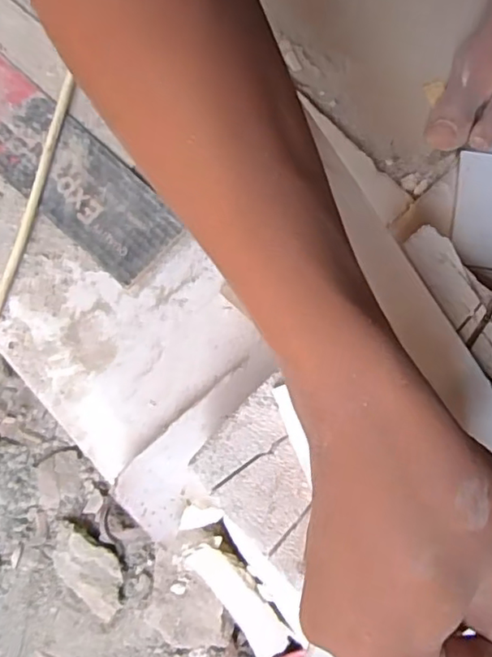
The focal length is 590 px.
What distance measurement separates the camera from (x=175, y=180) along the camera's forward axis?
209 mm

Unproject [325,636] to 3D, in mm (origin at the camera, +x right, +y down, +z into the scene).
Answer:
(28, 107, 209)

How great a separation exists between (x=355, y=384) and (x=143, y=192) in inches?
11.63

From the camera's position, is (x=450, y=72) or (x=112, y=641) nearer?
(x=450, y=72)

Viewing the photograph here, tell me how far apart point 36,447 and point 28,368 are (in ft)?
0.466

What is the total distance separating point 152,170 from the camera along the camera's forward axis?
21.8cm

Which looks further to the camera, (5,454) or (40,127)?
(5,454)

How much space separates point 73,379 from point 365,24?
1.177 feet

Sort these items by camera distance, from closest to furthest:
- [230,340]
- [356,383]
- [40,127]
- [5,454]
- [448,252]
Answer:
[356,383], [448,252], [230,340], [40,127], [5,454]

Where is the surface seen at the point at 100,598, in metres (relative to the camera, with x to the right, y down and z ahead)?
(-0.116, 0.218, 0.499)

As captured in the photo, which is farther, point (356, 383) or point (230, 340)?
point (230, 340)

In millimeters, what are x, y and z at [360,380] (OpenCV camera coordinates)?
(37, 16, 184)

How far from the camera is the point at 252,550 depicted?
42.4cm

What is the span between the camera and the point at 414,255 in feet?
1.099

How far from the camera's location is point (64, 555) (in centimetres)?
50.7

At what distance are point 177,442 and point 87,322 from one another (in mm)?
110

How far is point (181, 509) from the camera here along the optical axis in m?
0.395

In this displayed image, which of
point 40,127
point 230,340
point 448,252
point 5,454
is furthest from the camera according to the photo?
point 5,454

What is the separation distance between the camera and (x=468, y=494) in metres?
0.182

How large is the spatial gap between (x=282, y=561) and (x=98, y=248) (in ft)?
0.810

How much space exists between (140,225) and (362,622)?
0.311 metres

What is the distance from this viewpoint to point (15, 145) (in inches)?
18.05

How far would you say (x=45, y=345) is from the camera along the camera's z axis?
436 mm
